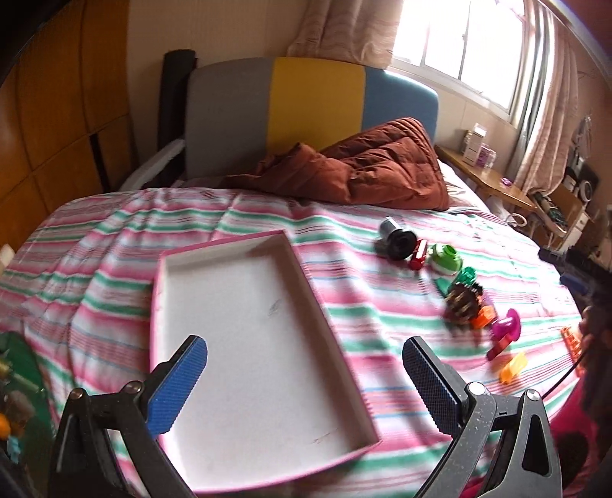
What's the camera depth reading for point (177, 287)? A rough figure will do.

287 mm from the camera.

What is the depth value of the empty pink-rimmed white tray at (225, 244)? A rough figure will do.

Around 323 mm.

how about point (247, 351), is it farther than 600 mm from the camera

No.

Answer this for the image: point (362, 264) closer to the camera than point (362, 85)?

Yes.

